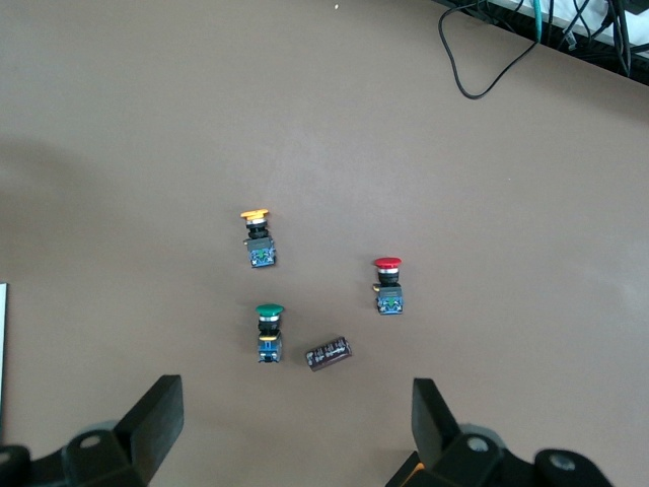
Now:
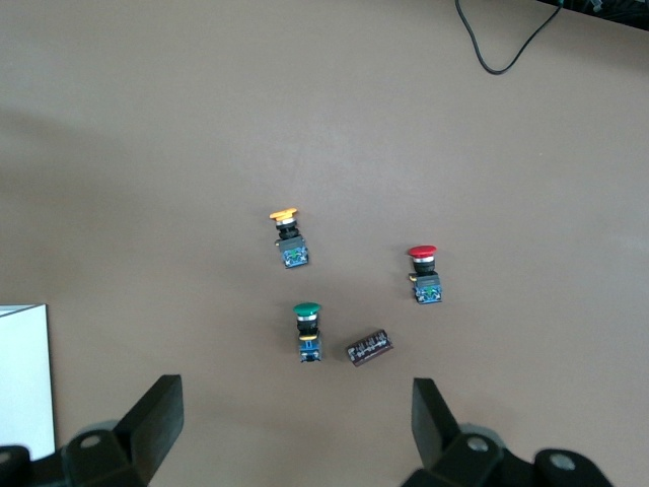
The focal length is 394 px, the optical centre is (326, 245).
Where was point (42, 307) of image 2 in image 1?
[3, 286]
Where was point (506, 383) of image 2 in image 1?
[460, 399]
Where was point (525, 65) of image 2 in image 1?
[500, 93]
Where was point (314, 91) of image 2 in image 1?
[296, 98]
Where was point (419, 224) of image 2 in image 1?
[387, 236]
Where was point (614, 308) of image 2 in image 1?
[568, 334]
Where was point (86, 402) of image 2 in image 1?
[38, 386]
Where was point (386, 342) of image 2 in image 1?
[345, 349]
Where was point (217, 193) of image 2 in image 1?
[191, 187]
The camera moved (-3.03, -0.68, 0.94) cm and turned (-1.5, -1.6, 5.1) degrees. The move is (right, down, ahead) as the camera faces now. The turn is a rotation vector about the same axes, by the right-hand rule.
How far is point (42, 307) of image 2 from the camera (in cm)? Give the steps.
In image 1: (3, 286)
Lens distortion: small
With the camera's turn undone = (3, 286) rotated by (1.5, 1.6, -5.1) degrees = (26, 302)
Parallax in x = 26 − 42 = -16 px
Pixels from centre = 26 − 326 = -300 px
Depth = (focal length × move right − pixels from centre × move ahead) ÷ parallax = (394 × (-3.03) − (-300) × 0.94) ÷ (-16) = (-1193.82 − (-282)) ÷ (-16) = -911.82 ÷ (-16) = 57.0 cm
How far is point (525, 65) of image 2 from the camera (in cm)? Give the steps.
In image 1: (500, 93)
Lens distortion: small
With the camera's turn undone = (500, 93) rotated by (1.5, 1.6, -5.1) degrees = (500, 63)
Parallax in x = 500 − 525 = -25 px
Pixels from centre = 500 − 326 = 174 px
Depth = (focal length × move right − pixels from centre × move ahead) ÷ parallax = (394 × (-3.03) − 174 × 0.94) ÷ (-25) = (-1193.82 − 163.56) ÷ (-25) = -1357.38 ÷ (-25) = 54.3 cm
